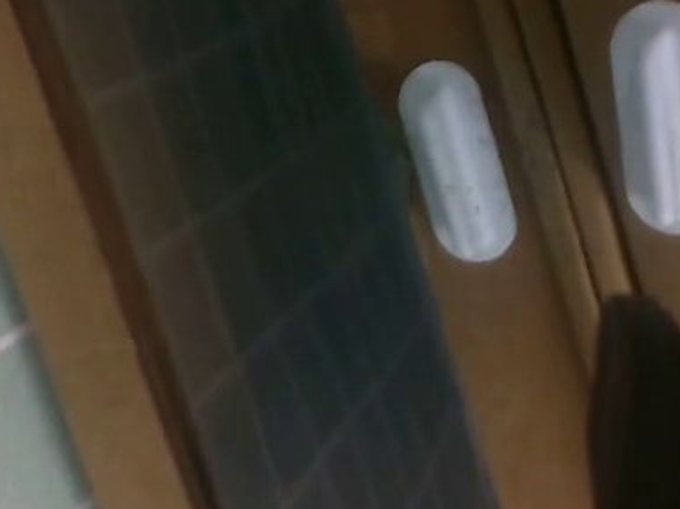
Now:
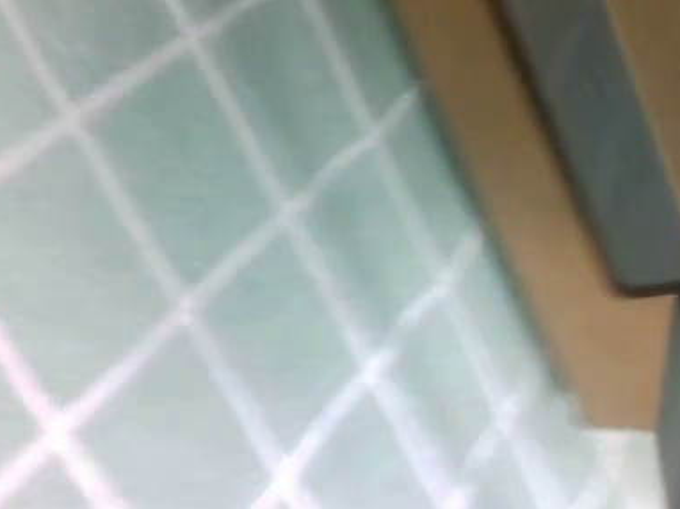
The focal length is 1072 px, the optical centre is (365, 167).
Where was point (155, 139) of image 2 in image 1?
out of view
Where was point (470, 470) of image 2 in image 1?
out of view
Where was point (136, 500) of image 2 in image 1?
out of view
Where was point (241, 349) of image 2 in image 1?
out of view
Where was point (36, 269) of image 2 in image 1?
out of view
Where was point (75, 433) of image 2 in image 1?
out of view
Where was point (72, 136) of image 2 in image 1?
out of view
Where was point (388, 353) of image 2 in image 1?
out of view
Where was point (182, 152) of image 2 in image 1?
out of view
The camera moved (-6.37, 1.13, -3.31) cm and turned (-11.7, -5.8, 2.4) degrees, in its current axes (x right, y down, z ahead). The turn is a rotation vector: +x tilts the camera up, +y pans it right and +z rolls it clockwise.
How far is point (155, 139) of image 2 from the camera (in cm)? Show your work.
In image 1: out of view, so can't triangulate
Depth by eye: about 24.8 cm
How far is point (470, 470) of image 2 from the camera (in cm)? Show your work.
In image 1: out of view, so can't triangulate
Depth by eye: about 31.9 cm
